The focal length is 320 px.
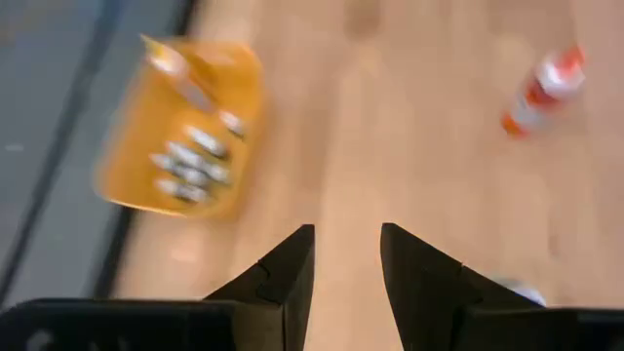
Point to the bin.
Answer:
[186,128]

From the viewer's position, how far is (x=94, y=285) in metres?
0.367

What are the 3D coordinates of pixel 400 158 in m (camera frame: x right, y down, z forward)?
(0.101, -0.024, 0.374)

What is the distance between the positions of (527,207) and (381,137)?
0.174 meters

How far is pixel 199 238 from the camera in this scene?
0.383 meters

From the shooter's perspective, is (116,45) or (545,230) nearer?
(545,230)

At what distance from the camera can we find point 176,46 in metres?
0.385

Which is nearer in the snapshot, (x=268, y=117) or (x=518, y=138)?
(x=518, y=138)

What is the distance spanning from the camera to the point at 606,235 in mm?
314

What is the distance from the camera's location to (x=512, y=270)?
0.317 meters

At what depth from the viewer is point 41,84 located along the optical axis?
66.66 inches

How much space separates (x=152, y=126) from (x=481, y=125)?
400mm

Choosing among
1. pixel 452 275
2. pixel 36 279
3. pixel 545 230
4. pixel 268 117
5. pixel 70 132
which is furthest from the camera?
pixel 70 132

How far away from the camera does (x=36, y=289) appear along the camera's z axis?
1309mm

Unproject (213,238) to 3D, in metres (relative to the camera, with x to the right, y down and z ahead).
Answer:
(-0.123, 0.072, 0.380)

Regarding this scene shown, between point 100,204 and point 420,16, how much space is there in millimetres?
1499

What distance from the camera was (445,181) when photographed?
357mm

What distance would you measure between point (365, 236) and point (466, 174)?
0.135 meters
